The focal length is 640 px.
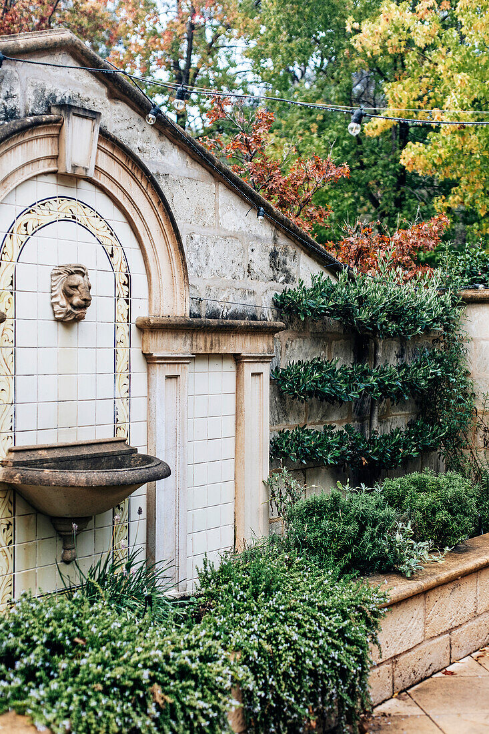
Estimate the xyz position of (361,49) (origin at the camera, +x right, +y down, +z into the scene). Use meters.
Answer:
(2.25, -6.08, 12.24)

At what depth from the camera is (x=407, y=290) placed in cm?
583

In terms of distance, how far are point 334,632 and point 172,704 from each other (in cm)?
101

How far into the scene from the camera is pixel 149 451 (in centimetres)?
417

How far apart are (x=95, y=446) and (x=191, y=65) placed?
42.8 ft

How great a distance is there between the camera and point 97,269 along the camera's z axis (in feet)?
12.6

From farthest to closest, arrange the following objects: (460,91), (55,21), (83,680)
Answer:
(55,21) > (460,91) > (83,680)

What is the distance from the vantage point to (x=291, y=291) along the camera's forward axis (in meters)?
5.09

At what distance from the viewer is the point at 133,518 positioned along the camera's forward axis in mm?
4086

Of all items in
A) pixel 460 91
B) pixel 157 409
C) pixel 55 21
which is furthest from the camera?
pixel 55 21

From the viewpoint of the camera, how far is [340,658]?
10.2ft

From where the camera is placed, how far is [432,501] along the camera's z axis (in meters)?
4.68

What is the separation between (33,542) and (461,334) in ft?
15.7

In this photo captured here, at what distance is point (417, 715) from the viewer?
3557mm

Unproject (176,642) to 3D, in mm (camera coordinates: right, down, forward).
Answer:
(-295, 1195, 2766)

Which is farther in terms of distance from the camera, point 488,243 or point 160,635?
point 488,243

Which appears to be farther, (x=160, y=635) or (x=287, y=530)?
(x=287, y=530)

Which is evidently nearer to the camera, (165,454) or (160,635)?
(160,635)

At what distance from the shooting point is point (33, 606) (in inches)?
111

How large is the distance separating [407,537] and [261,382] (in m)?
1.55

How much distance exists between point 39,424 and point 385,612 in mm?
2204

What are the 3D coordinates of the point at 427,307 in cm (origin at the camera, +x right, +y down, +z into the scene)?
(170, -56, 594)

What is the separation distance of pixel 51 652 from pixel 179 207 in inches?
112
